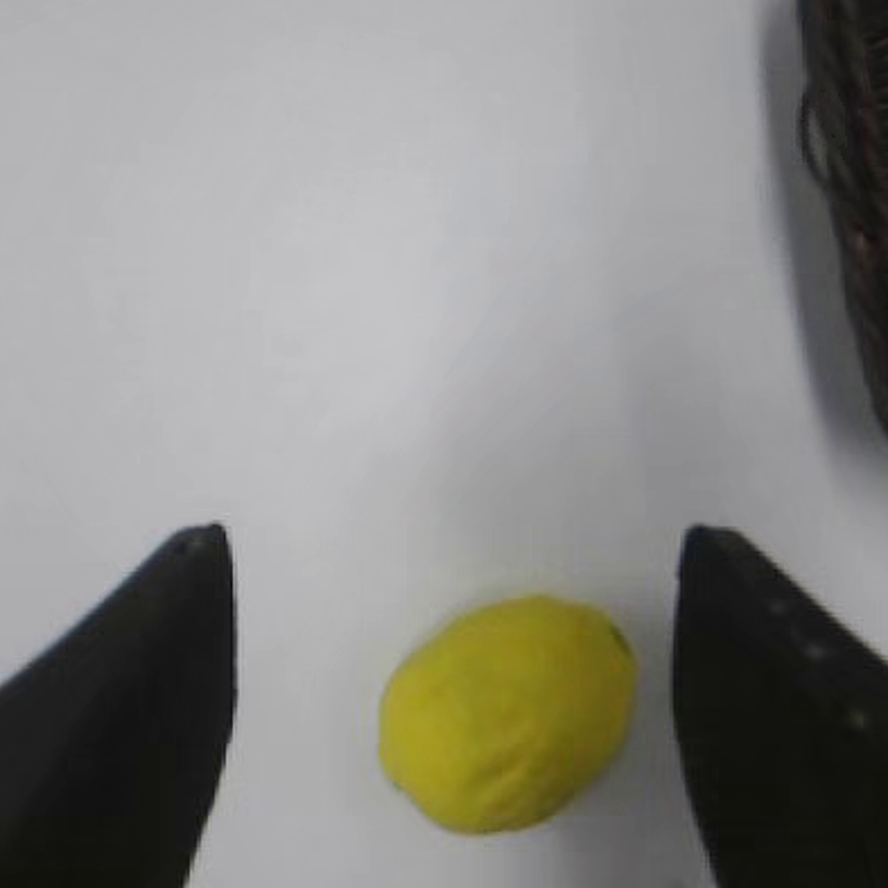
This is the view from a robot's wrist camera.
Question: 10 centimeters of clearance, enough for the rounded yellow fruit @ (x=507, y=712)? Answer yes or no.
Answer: Yes

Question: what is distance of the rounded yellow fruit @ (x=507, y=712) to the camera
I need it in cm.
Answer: 33.4

